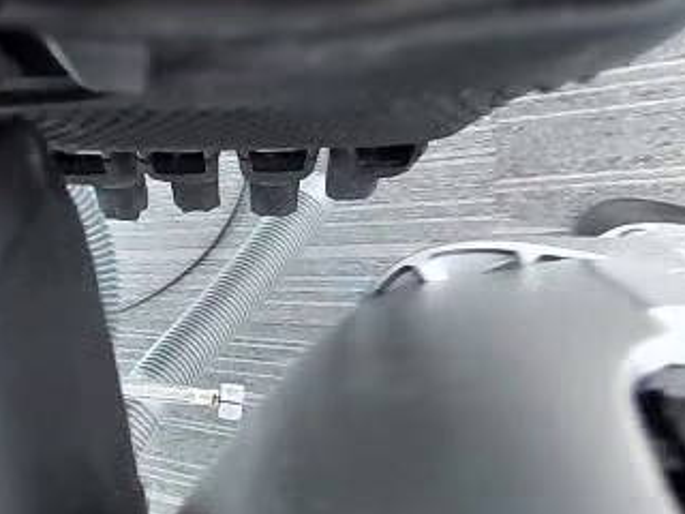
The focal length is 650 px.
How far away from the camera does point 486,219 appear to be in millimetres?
650

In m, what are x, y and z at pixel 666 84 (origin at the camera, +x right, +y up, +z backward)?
(0.253, 0.134, -0.588)

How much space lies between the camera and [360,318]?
11.7 cm

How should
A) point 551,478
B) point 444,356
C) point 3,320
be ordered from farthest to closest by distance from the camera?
1. point 444,356
2. point 551,478
3. point 3,320

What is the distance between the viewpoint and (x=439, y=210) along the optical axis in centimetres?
66.8

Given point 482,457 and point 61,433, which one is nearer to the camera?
point 61,433

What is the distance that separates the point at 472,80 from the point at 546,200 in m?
0.579

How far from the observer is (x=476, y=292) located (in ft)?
0.402

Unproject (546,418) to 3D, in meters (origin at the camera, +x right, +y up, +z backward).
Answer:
(0.025, -0.021, -0.086)

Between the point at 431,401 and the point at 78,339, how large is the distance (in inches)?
1.93

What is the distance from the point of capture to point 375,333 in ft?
0.356

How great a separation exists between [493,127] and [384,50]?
59.7 centimetres

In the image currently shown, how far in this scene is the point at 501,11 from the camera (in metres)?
0.064

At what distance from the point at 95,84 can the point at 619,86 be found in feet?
1.985

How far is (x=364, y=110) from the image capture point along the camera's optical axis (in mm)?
81

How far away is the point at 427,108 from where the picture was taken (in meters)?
0.082

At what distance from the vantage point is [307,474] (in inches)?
3.03

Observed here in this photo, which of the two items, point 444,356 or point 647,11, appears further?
point 444,356

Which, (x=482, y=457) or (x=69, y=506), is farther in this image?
(x=482, y=457)

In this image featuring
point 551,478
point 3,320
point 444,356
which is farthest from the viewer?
point 444,356

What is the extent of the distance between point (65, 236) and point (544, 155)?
1.990 feet

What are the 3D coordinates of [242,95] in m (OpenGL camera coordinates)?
(-0.010, 0.017, -0.069)

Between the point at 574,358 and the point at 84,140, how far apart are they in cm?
7.5
